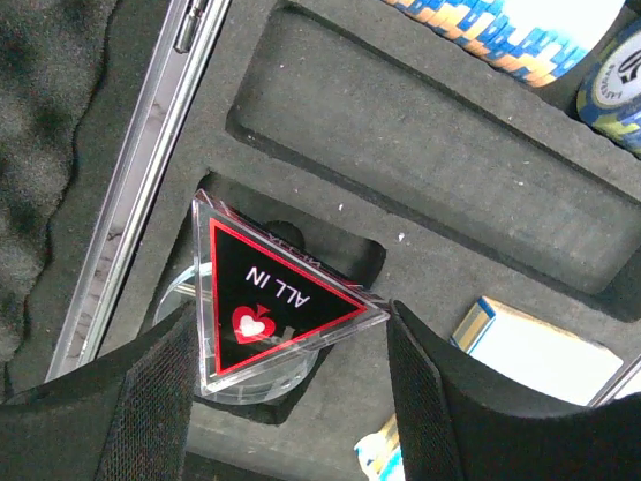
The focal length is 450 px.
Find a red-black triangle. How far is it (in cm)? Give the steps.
Pixel: (271, 305)
Edges: (212, 296), (340, 291)
Apparent size = √((340 - 212)² + (296 - 291)²) = 128 px
Real size ≈ 3.9 cm
Depth = focal length × real size / apparent size = 450 × 3.9 / 128 = 13.7 cm
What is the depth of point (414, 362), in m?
0.107
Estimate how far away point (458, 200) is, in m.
0.171
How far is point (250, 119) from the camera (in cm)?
15.3
